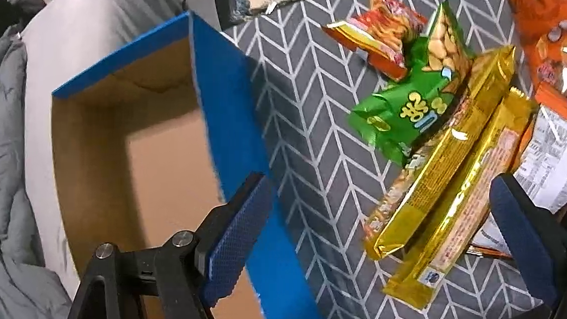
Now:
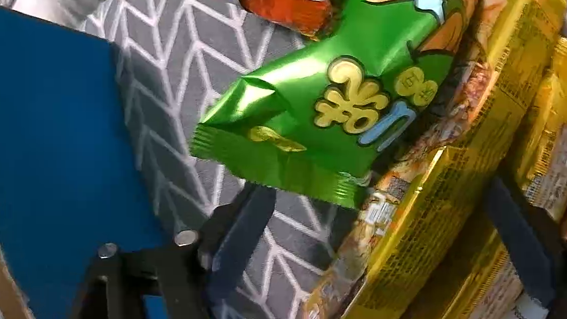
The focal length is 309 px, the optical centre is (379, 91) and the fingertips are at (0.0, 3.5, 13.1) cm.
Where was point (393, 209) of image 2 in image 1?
[424, 159]
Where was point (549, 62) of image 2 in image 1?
[501, 98]
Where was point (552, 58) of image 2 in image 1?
[503, 96]
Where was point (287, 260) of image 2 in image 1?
[357, 194]
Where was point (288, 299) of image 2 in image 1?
[352, 221]
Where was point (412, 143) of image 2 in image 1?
[435, 129]
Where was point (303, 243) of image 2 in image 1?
[369, 183]
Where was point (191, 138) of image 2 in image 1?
[309, 121]
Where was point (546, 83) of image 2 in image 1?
[498, 107]
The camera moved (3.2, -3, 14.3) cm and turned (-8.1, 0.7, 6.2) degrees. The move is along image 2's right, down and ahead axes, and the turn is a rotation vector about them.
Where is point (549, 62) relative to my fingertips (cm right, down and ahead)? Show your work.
In image 1: (501, 98)
Lens distortion: too large to triangulate
Depth by eye ≈ 11.4 cm
Right of the camera ≈ 7.1 cm
Down from the camera ≈ -1.2 cm
Offset = (right, down, depth) - fingertips = (7.1, -1.2, 11.4) - (0.0, 3.5, 13.1) = (7.1, -4.7, -1.7) cm
If I closed now, would that point be between the fingertips? no
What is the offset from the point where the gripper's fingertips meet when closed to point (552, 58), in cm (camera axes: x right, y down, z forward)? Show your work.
In image 1: (503, 96)
Lens distortion: too large to triangulate
Depth by eye ≈ 11.5 cm
Right of the camera ≈ 7.3 cm
Down from the camera ≈ -1.4 cm
Offset = (right, down, depth) - fingertips = (7.3, -1.4, 11.5) - (0.0, 3.5, 13.1) = (7.3, -4.9, -1.6) cm
If I closed now, would that point be between the fingertips? no
